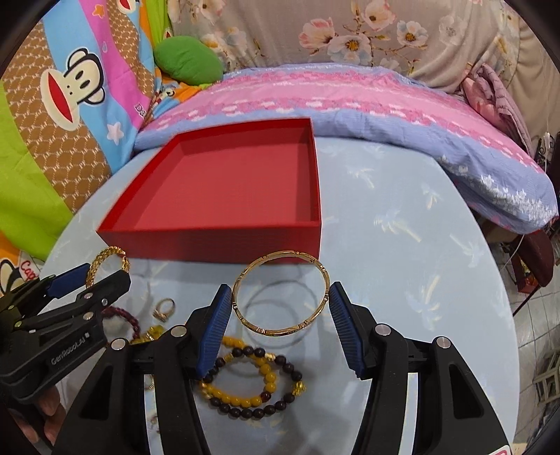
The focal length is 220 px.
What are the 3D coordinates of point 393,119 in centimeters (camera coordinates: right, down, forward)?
(21.6, -22.1, 33.2)

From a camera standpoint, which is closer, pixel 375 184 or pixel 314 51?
pixel 375 184

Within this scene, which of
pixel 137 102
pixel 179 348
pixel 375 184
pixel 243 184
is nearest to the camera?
pixel 179 348

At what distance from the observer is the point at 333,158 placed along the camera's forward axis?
0.301 m

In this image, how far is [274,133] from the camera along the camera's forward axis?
328mm

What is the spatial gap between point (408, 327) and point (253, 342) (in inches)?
4.83

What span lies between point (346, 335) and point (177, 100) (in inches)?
31.58

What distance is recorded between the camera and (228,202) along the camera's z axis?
10.05 inches

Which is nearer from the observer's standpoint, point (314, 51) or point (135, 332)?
point (135, 332)

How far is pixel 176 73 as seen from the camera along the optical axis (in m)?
0.606

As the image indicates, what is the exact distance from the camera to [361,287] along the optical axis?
0.169 meters

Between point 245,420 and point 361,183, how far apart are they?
0.902 feet

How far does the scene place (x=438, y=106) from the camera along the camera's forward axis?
475mm

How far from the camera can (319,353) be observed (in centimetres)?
13.9

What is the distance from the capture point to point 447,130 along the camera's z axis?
0.323 meters

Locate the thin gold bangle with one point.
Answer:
[281,292]

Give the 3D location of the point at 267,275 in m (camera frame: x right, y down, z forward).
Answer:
(-0.012, 0.035, 0.187)

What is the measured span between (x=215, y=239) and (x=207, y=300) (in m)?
0.055
